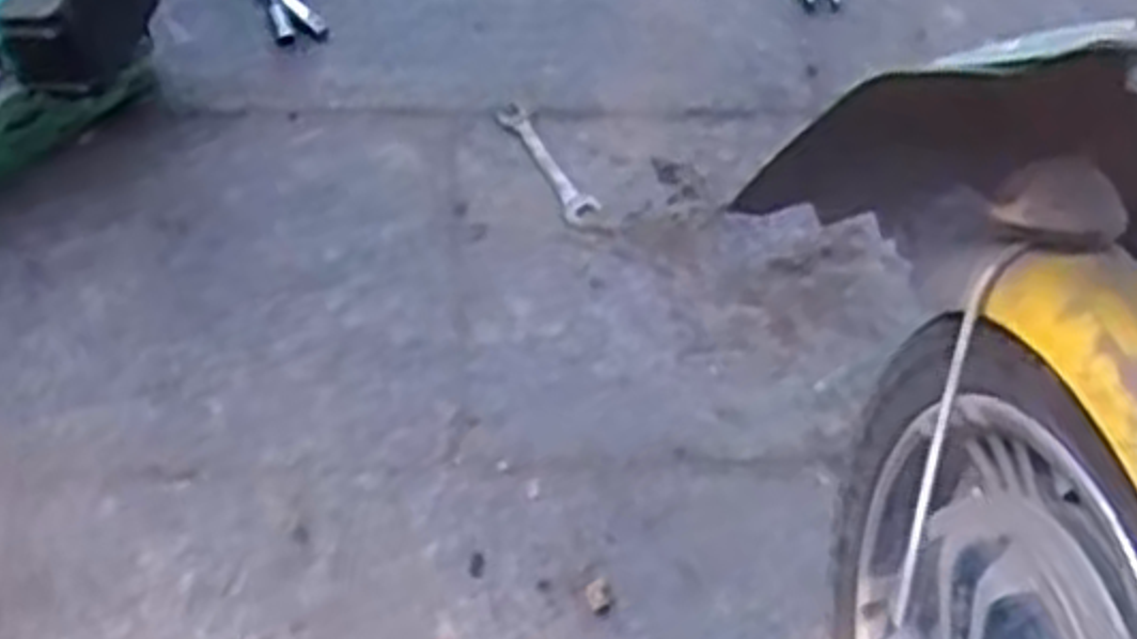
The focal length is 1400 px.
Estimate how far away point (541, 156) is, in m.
1.07
